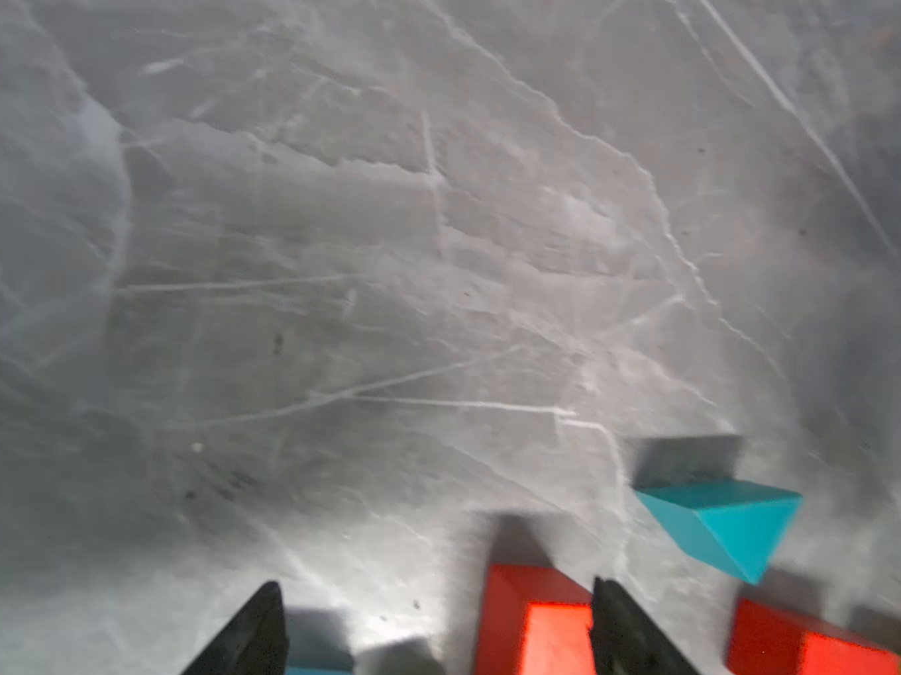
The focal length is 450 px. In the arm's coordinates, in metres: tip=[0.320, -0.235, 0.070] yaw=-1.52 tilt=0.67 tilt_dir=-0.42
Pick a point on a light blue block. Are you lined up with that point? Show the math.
Light blue block: pixel (727, 519)
Spot straight below the gripper: (397, 532)
Error right in the picture ≈ 0.110 m
Error up in the picture ≈ 0.001 m
Picture right, in the arm's axes = (cos(yaw), sin(yaw)) = (cos(-1.52), sin(-1.52)) = (0.051, -0.999)
Picture up, in the arm's axes = (-sin(yaw), cos(yaw)) = (0.999, 0.051)
Move = error right × picture right + error up × picture up = 0.110 × (0.051, -0.999) + 0.001 × (0.999, 0.051) = (0.007, -0.110) m
Target = tip + move = (0.320, -0.235) + (0.007, -0.110) = (0.327, -0.345) m
Distance to move = √(0.007² + (-0.110)²) = 0.110 m
Lined up (within 0.02 m)? 0.110 ≥ 0.02, so no
